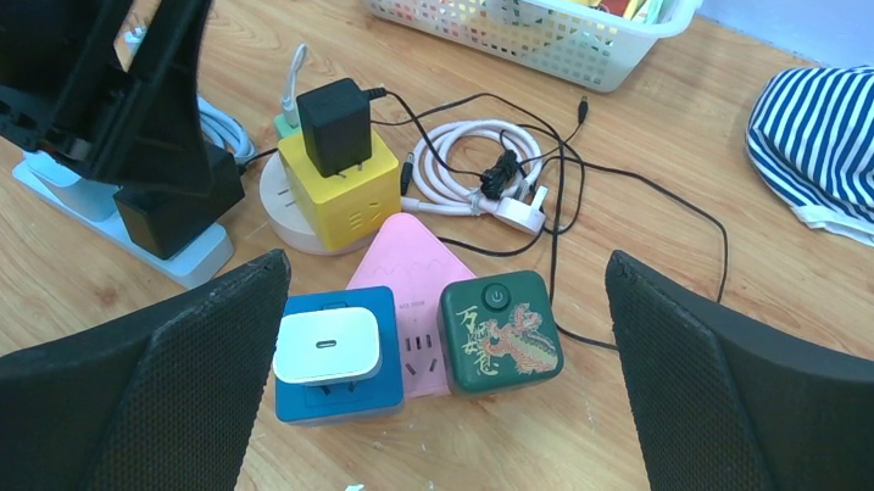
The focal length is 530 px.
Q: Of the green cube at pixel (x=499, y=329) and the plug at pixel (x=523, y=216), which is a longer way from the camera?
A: plug
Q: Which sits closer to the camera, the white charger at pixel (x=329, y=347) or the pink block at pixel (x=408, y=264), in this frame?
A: white charger
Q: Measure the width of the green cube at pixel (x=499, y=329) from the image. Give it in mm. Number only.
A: 56
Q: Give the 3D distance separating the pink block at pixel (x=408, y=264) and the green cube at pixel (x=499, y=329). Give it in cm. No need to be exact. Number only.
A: 9
